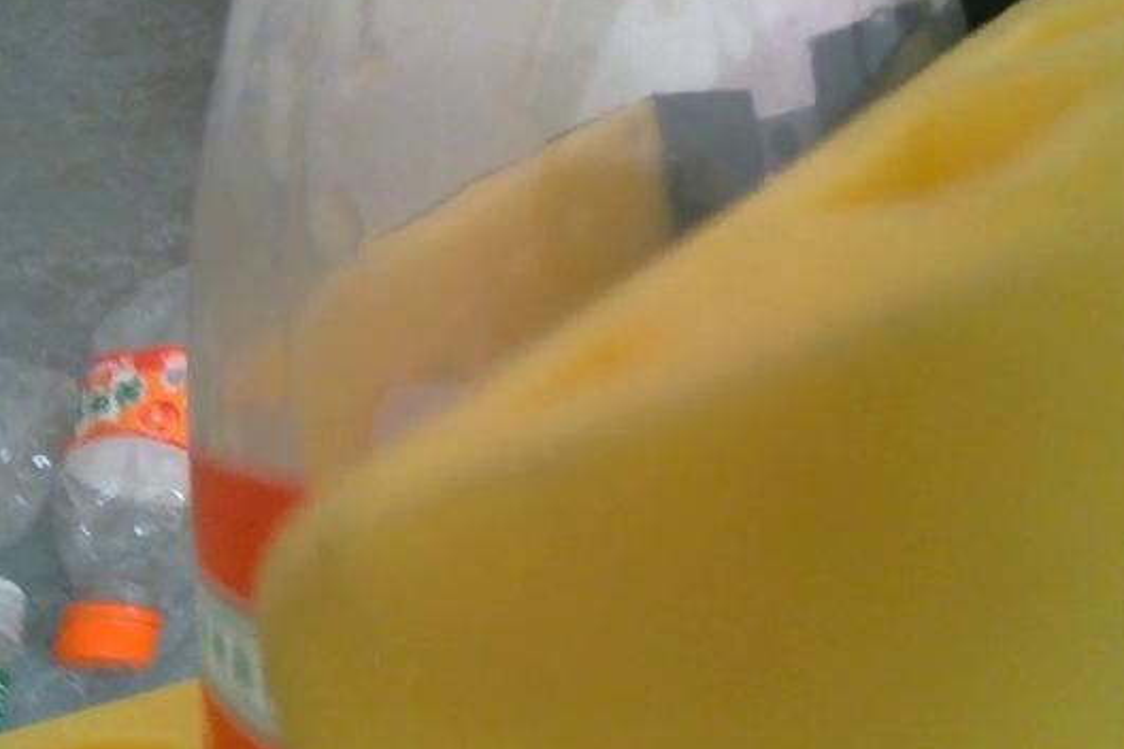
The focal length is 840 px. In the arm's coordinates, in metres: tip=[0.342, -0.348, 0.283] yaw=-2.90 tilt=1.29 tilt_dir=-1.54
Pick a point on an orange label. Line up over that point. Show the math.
Orange label: pixel (135, 394)
Spot straight below the gripper: below the image
Error right in the image ≈ -0.064 m
Error up in the image ≈ 0.163 m
Image right, in the arm's axes = (cos(yaw), sin(yaw)) = (cos(-2.90), sin(-2.90)) = (-0.971, -0.239)
Image up, in the arm's axes = (-sin(yaw), cos(yaw)) = (0.239, -0.971)
Move = error right · image right + error up · image up = -0.064 · (-0.971, -0.239) + 0.163 · (0.239, -0.971) = (0.101, -0.143) m
Target = tip + move = (0.342, -0.348) + (0.101, -0.143) = (0.443, -0.491) m
Distance to move = √(0.101² + (-0.143)²) = 0.175 m
Lined up to begin with (within 0.02 m)? 0.175 ≥ 0.02, so no
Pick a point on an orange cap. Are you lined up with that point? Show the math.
Orange cap: pixel (103, 633)
Spot straight below the gripper: below the image
Error right in the image ≈ -0.041 m
Error up in the image ≈ 0.086 m
Image right, in the arm's axes = (cos(yaw), sin(yaw)) = (cos(-2.90), sin(-2.90)) = (-0.971, -0.239)
Image up, in the arm's axes = (-sin(yaw), cos(yaw)) = (0.239, -0.971)
Move = error right · image right + error up · image up = -0.041 · (-0.971, -0.239) + 0.086 · (0.239, -0.971) = (0.060, -0.074) m
Target = tip + move = (0.342, -0.348) + (0.060, -0.074) = (0.402, -0.422) m
Distance to move = √(0.060² + (-0.074)²) = 0.095 m
Lined up (within 0.02 m)? 0.095 ≥ 0.02, so no
